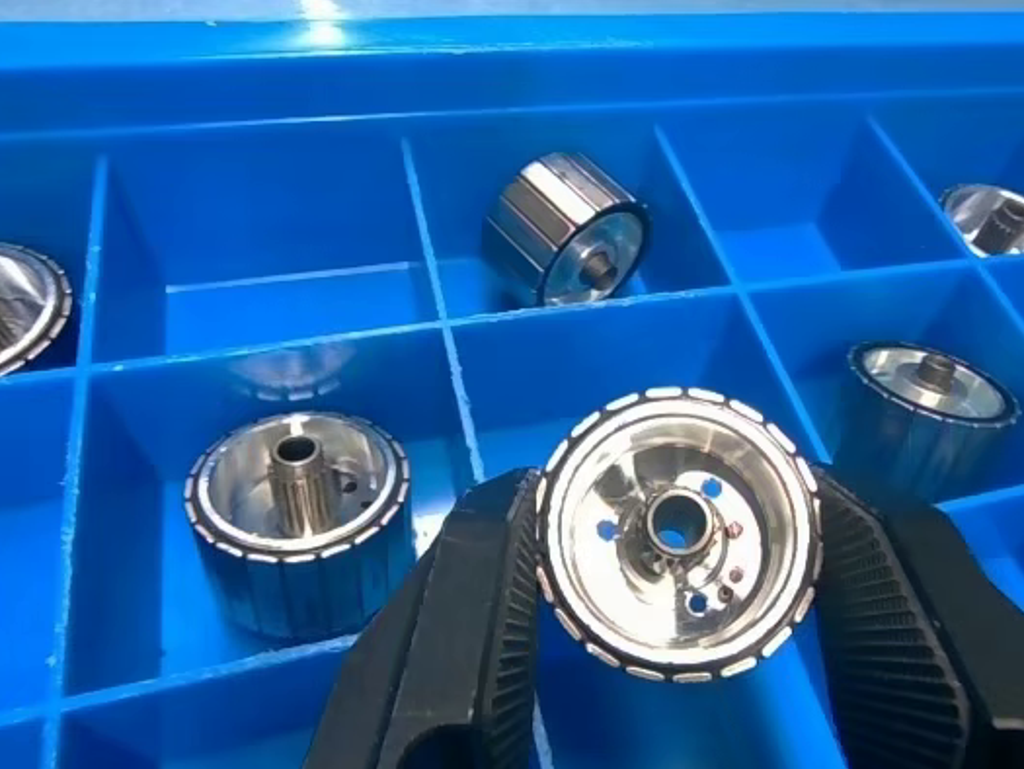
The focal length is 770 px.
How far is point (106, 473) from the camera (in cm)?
11.6
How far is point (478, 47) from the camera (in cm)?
14.0
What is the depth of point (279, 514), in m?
0.118
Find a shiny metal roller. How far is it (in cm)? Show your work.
Position in the image: (562, 231)
Endpoints: (509, 290), (615, 184)
Size in pixels = sqrt((615 - 509)^2 + (290 - 184)^2) = 150 px
Actual size: about 2.9 cm
Distance = focal length * actual size / size in pixels = 770 * 2.9 / 150 = 14.9 cm
